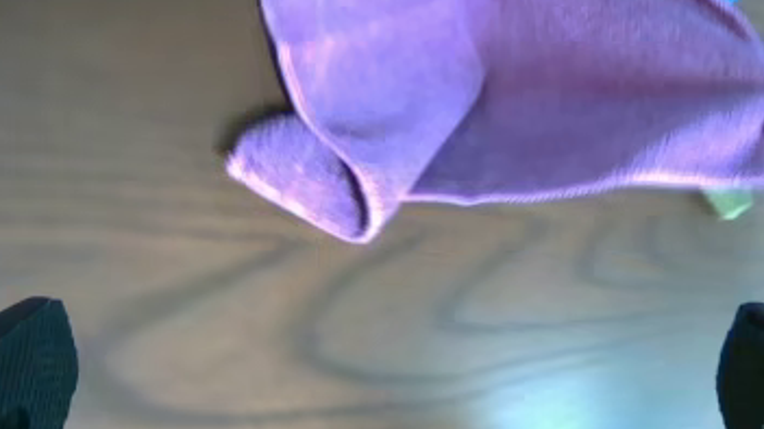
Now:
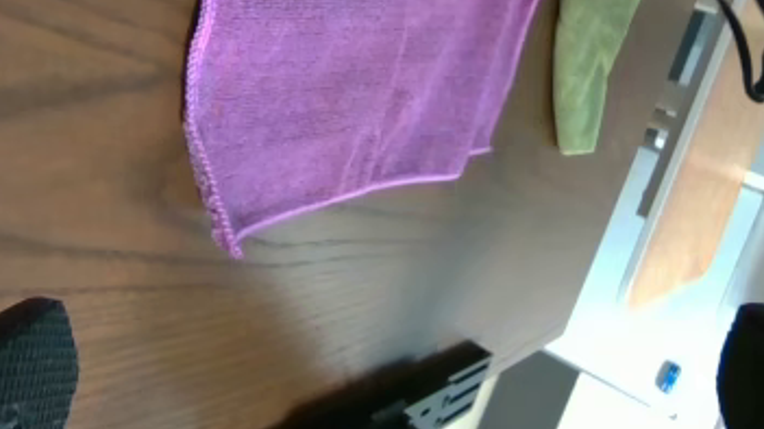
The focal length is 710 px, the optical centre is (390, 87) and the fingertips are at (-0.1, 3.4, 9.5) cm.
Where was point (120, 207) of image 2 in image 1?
[284, 370]
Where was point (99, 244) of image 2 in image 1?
[277, 408]
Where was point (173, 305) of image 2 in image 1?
out of view
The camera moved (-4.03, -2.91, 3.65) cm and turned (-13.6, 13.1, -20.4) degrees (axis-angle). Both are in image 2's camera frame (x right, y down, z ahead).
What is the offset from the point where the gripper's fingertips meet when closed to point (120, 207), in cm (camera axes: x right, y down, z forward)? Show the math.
Match in image 1: (284, 370)
Lens distortion: small
With the camera's turn undone = (284, 370) rotated by (13.6, -13.1, 20.4) degrees = (57, 121)
Parallax in y = 121 - 207 = -86 px
Pixels from centre = 121 - 87 = 34 px
Depth = (focal length × move down - pixels from centre × move ahead) / parallax = (710 × (-2.91) - 34 × 3.65) / (-86) = (-2066.1 - 124.1) / (-86) = -2190.2 / (-86) = 25.5 cm
Right of the camera = (x - centre x) × depth / focal length = (120 - 390) × 25.5 / 710 = -9.7 cm
Down from the camera = (y - centre y) × depth / focal length = (207 - 87) × 25.5 / 710 = 4.3 cm
Offset = (right, down, depth) - fingertips = (-9.7, 4.3, 25.5) - (-0.1, 3.4, 9.5) = (-9.6, 0.9, 16.0) cm
Would closing now pinch that exact spot? no
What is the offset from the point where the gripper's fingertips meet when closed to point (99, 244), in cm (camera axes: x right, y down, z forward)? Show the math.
Match in image 1: (277, 408)
Lens distortion: small
With the camera's turn undone = (277, 408) rotated by (13.6, -13.1, 20.4) degrees = (38, 154)
Parallax in y = 154 - 244 = -90 px
Pixels from centre = 154 - 87 = 67 px
Depth = (focal length × move down - pixels from centre × move ahead) / parallax = (710 × (-2.91) - 67 × 3.65) / (-90) = (-2066.1 - 244.55) / (-90) = -2310.65 / (-90) = 25.7 cm
Right of the camera ≈ -10.7 cm
Down from the camera ≈ 5.8 cm
Offset = (right, down, depth) - fingertips = (-10.7, 5.8, 25.7) - (-0.1, 3.4, 9.5) = (-10.6, 2.4, 16.2) cm
Would closing now pinch that exact spot? no
